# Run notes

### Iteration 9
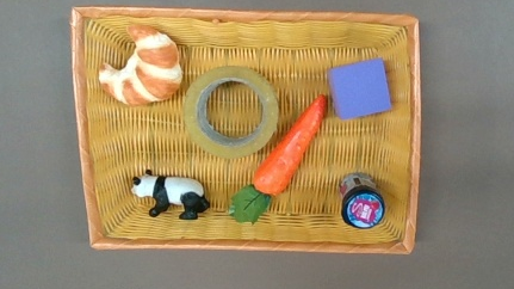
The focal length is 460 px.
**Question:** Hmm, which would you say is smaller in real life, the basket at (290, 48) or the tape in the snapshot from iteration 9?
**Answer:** tape

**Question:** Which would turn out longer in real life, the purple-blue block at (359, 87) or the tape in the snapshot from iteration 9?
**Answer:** tape


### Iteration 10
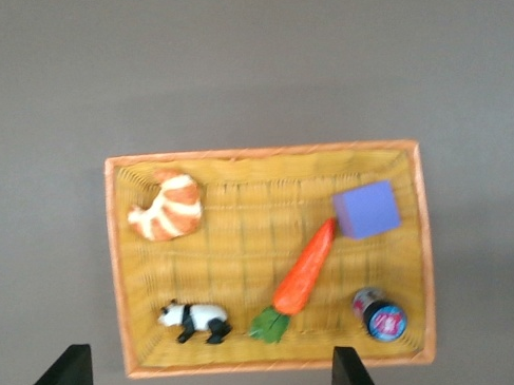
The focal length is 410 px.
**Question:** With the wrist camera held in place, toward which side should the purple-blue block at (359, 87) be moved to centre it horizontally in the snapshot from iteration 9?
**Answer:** left


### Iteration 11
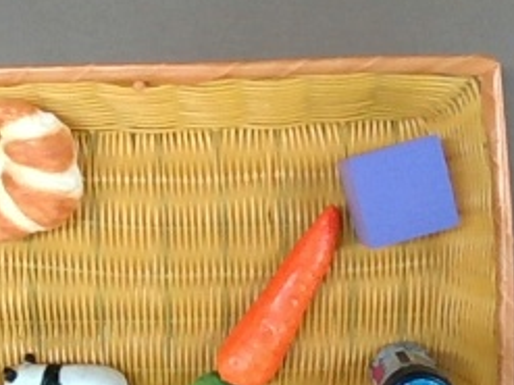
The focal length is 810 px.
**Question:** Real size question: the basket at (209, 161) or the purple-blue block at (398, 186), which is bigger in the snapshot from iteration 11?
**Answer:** basket

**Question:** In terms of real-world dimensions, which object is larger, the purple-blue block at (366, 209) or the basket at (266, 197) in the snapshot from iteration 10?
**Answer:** basket

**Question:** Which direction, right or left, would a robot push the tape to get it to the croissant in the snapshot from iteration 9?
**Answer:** left

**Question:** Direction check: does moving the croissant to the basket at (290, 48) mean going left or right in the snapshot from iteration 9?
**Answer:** right

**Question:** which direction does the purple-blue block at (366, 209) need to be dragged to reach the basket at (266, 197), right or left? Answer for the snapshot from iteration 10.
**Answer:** left

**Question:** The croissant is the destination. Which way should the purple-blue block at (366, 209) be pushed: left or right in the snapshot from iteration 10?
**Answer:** left

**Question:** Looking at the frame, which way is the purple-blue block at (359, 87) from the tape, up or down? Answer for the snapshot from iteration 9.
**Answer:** up

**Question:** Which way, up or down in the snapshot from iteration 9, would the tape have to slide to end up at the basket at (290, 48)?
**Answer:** up

